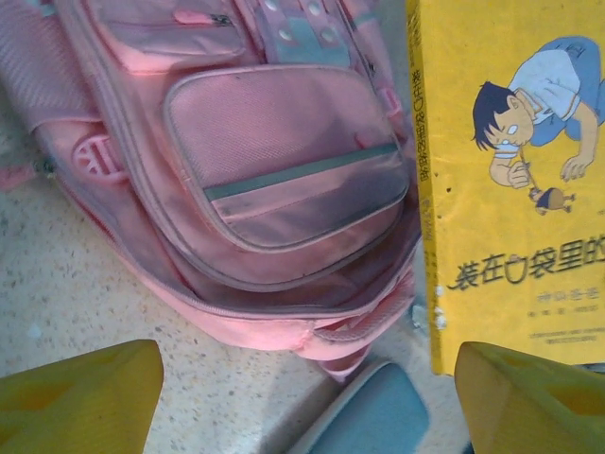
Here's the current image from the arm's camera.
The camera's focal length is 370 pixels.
Seen from the camera, of the backpack and the yellow book @ (x=507, y=85) the further one is the backpack.
A ruler laid along the rounded pink plastic buckle @ (x=93, y=156) would read about 3.2cm.
The span of the rounded pink plastic buckle @ (x=93, y=156) from edge to edge is 2.3cm.
Straight-line distance, the yellow book @ (x=507, y=85) to the rounded pink plastic buckle @ (x=93, y=156): 25.5cm.
From the lens, the rounded pink plastic buckle @ (x=93, y=156) is about 24.2cm away.
